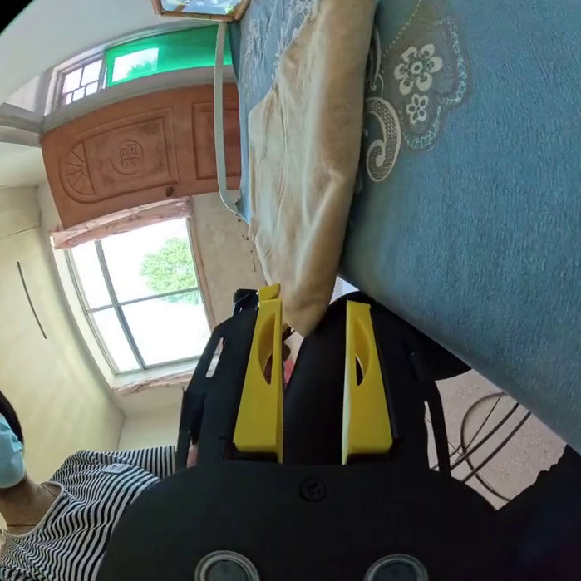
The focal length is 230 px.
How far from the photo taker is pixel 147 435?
3713 mm

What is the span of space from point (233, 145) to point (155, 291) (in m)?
2.940

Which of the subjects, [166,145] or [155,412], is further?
[155,412]

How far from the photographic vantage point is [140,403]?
13.907 ft

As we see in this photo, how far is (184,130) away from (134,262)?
8.251 ft

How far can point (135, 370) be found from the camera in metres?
4.401

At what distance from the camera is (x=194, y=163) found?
2.370m

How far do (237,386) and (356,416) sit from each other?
0.041 metres

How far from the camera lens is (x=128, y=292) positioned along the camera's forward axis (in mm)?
3833

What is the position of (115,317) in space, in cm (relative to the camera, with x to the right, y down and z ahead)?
(-344.8, 44.9, 390.3)

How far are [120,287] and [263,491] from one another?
4.839 metres

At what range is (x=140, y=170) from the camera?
217.8 cm

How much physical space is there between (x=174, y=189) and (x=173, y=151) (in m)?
0.453

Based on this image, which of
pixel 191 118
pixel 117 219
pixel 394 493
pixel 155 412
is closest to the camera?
pixel 394 493

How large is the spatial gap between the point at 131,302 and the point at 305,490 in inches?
192.96

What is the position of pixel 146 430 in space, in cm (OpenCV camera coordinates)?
(-306.9, 276.5, 381.3)

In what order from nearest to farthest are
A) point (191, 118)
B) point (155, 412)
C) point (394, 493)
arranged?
point (394, 493)
point (191, 118)
point (155, 412)

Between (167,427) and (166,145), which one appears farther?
(167,427)

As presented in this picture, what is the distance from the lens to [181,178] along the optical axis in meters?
2.426

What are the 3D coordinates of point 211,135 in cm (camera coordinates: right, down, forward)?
(-89.3, -170.3, 222.8)

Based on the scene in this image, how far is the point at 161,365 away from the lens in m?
4.564

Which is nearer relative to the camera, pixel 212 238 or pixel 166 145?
pixel 166 145

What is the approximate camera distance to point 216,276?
4.143 m
